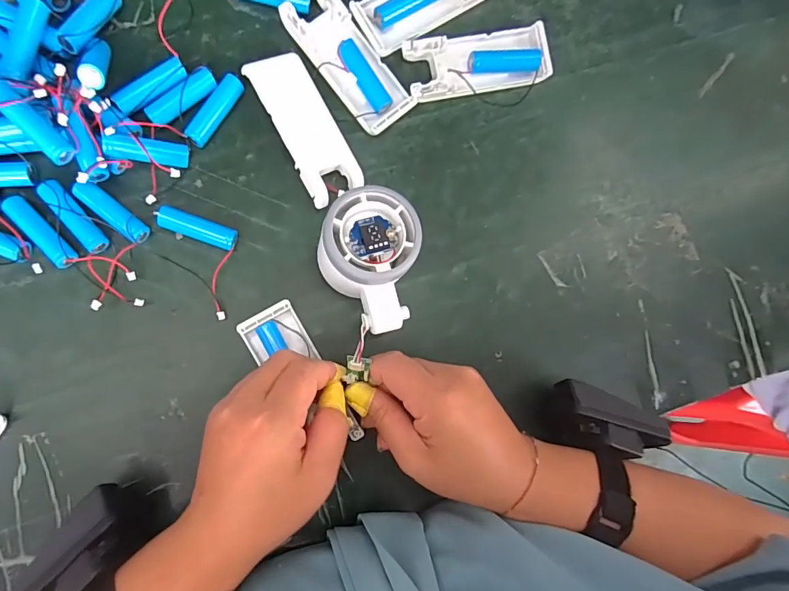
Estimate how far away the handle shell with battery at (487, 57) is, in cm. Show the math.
Endpoints: (410, 86), (552, 63)
True span ~ 10.2 cm
Apparent span = sqrt((552 - 410)**2 + (86 - 63)**2) = 144 px
Focal length ~ 440 px
Depth = focal length * true span / apparent span = 440 * 10.2 / 144 = 31.2 cm
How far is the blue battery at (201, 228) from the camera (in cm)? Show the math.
Endpoints: (155, 213), (236, 242)
True span ~ 5.7 cm
Apparent span = sqrt((236 - 155)**2 + (242 - 213)**2) = 86 px
Depth = focal length * true span / apparent span = 440 * 5.7 / 86 = 29.2 cm
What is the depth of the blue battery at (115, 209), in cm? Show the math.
Endpoints: (75, 182), (146, 239)
True span ~ 5.9 cm
Apparent span = sqrt((146 - 75)**2 + (239 - 182)**2) = 91 px
Depth = focal length * true span / apparent span = 440 * 5.9 / 91 = 28.5 cm
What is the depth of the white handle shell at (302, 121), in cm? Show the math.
Endpoints: (249, 63), (328, 205)
True span ~ 11.1 cm
Apparent span = sqrt((328 - 249)**2 + (205 - 63)**2) = 162 px
Depth = focal length * true span / apparent span = 440 * 11.1 / 162 = 30.1 cm
